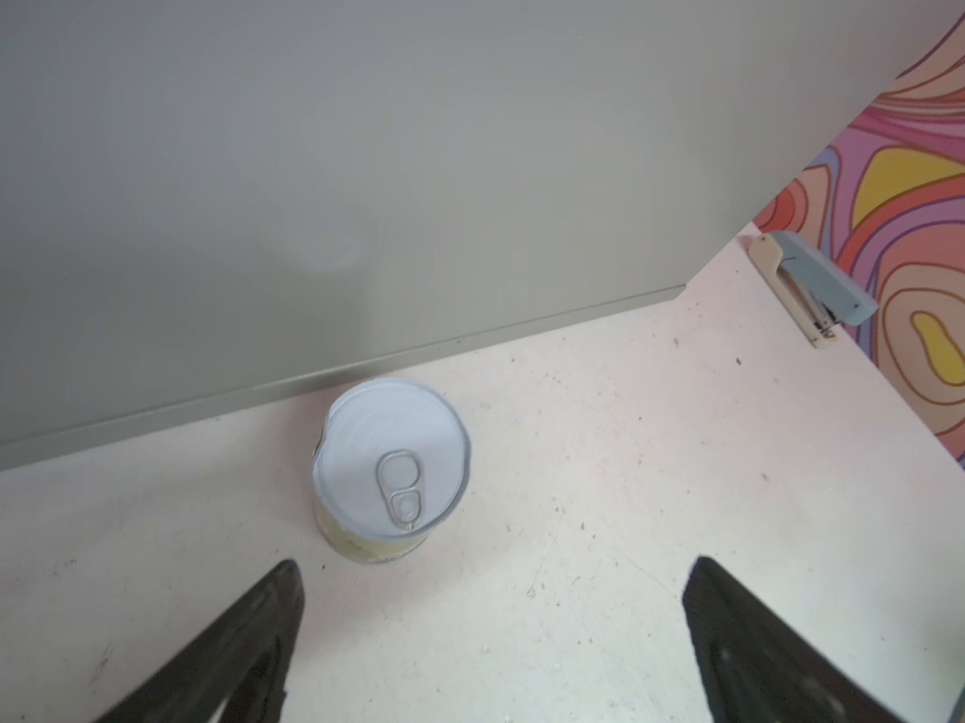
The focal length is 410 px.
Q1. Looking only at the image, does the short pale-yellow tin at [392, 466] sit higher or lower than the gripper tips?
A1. In the image, the short pale-yellow tin at [392, 466] appears higher than the gripper tips.

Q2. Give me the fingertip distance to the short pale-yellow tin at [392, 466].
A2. From the end effector fingertips to the short pale-yellow tin at [392, 466] it is 4.2in.

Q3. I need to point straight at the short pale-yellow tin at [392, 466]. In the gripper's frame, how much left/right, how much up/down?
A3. The alignment correction needed for the short pale-yellow tin at [392, 466] in gripper coordinates is 1.8in to the left and 1.6in down.

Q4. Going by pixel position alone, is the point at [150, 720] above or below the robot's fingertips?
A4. In the image, the point at [150, 720] is below the robot's fingertips.

